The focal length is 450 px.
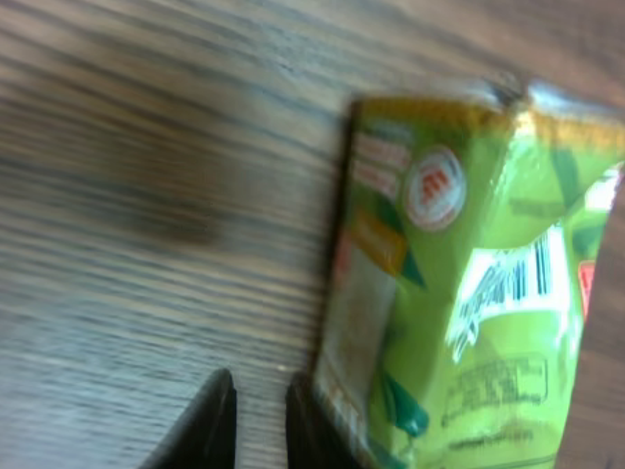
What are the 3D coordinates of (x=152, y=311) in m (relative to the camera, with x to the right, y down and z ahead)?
(-0.047, 0.023, 0.127)

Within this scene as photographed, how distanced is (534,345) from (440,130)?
4.7 centimetres

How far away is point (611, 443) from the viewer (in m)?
0.187

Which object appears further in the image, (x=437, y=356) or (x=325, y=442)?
(x=437, y=356)

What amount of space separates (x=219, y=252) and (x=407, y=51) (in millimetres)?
77

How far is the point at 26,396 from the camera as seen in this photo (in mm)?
123

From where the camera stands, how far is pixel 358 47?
12.4cm

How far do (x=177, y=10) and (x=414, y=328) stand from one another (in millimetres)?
94

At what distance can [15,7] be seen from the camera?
99 millimetres

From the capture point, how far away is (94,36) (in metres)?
0.105

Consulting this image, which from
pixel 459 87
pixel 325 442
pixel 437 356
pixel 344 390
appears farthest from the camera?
pixel 459 87

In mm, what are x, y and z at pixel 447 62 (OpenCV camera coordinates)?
(38, -49, 131)

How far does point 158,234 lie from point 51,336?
0.142ft

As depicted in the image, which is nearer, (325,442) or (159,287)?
(325,442)

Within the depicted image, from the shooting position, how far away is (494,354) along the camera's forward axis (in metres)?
0.093

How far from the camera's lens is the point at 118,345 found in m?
0.127

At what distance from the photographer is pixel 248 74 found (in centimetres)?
11.8

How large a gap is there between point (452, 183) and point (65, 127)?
94mm

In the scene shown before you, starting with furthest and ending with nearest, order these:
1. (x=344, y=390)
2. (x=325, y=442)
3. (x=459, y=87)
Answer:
(x=459, y=87) → (x=344, y=390) → (x=325, y=442)

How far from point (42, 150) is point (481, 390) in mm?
117

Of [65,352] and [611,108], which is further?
[611,108]

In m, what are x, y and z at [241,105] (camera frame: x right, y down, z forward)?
(-0.019, -0.035, 0.119)

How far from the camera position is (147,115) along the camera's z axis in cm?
11.3
